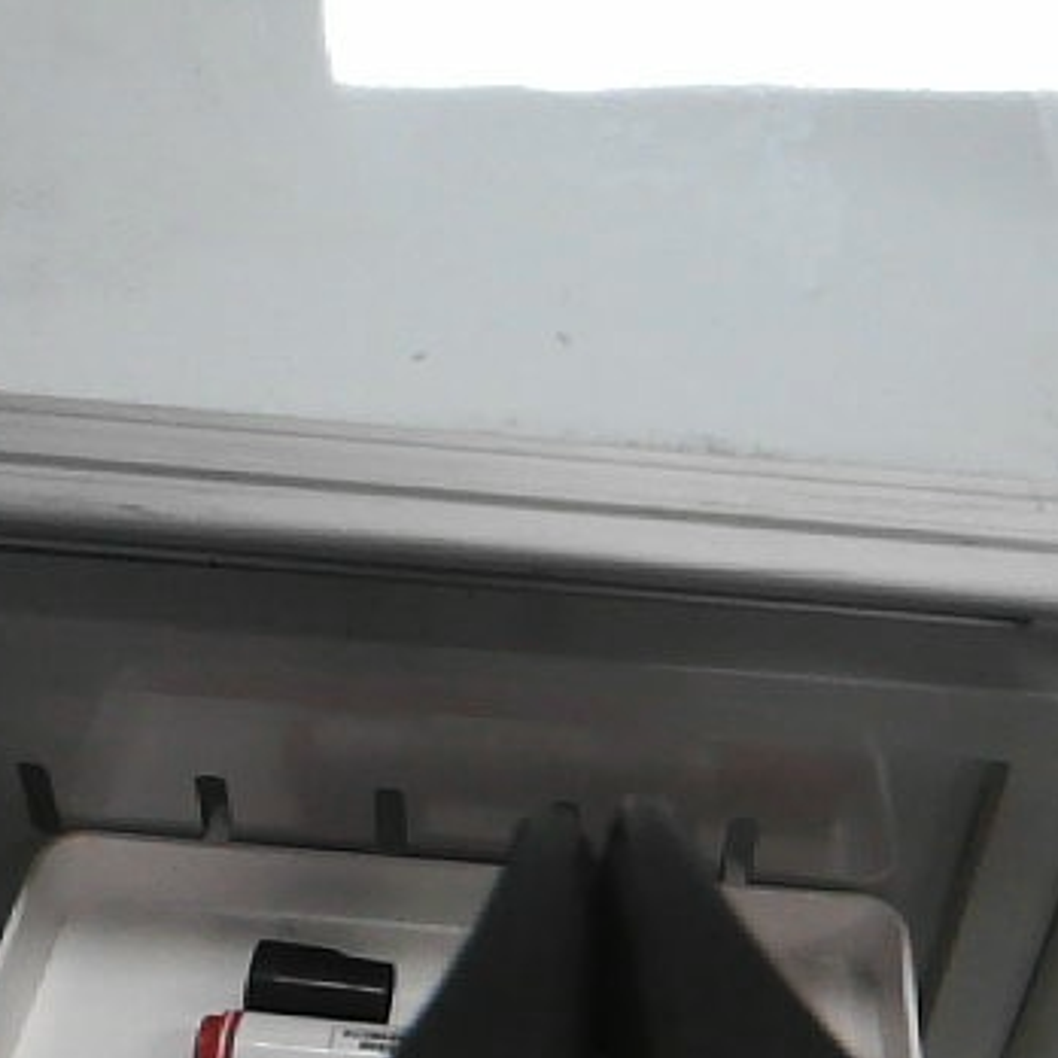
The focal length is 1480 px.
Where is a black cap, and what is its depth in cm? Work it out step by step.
Location: (296, 977)
Endpoints: (246, 973), (391, 989)
Apparent size = √((391 - 246)² + (989 - 973)²) = 146 px
Real size ≈ 3.3 cm
Distance from the camera = focal length × real size / apparent size = 1480 × 3.3 / 146 = 33.5 cm
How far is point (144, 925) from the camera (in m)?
0.345
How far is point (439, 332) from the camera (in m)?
0.230
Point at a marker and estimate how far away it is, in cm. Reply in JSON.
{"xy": [241, 1044], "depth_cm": 32.2}
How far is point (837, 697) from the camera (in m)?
0.288
